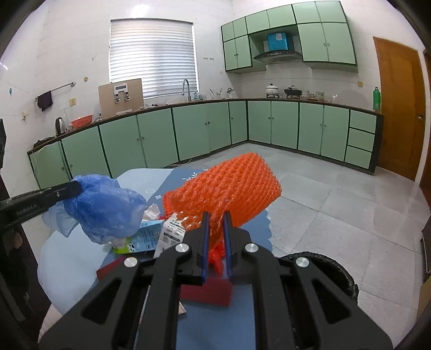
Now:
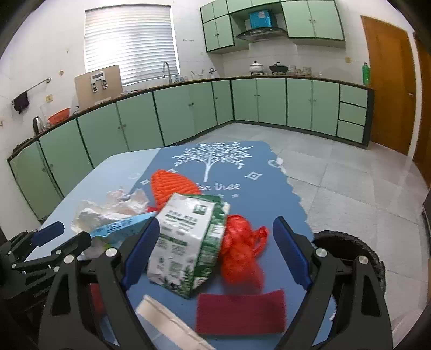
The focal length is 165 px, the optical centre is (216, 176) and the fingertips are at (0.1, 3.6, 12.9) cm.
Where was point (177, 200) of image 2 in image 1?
[178, 214]
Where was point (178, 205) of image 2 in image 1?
[178, 217]
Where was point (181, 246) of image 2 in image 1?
[176, 241]
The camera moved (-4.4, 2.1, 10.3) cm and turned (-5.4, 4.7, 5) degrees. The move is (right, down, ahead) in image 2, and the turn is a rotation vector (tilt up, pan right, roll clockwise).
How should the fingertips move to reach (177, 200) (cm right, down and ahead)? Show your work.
Match in image 1: (178, 214)
Lens distortion: too large to triangulate
Estimated depth ≈ 18.9 cm
Right of the camera ≈ -4.7 cm
Down from the camera ≈ 2.9 cm
Offset = (right, down, depth) − fingertips = (-4.7, 2.9, 18.9) − (0.1, 3.6, 12.9) = (-4.8, -0.7, 6.0) cm
Between the fingers? no
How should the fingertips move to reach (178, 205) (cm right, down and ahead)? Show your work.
Match in image 1: (178, 217)
Lens distortion: too large to triangulate
Estimated depth ≈ 18.5 cm
Right of the camera ≈ -4.5 cm
Down from the camera ≈ 3.3 cm
Offset = (right, down, depth) − fingertips = (-4.5, 3.3, 18.5) − (0.1, 3.6, 12.9) = (-4.6, -0.3, 5.6) cm
Between the fingers? no
